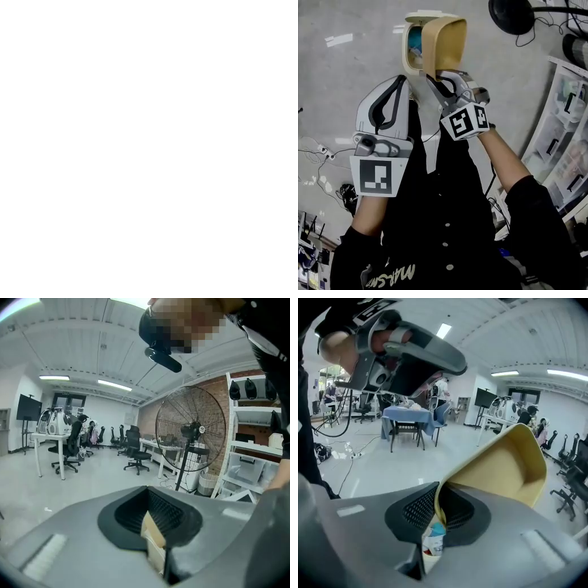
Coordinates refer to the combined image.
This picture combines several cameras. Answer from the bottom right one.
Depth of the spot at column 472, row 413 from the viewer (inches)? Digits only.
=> 142.3
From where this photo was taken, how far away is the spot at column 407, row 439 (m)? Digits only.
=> 1.678
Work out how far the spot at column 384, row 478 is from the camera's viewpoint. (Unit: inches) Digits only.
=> 31.2
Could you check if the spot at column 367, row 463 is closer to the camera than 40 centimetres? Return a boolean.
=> False
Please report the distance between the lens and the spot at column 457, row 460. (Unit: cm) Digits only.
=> 135.2
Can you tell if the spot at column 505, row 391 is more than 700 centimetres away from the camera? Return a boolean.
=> False
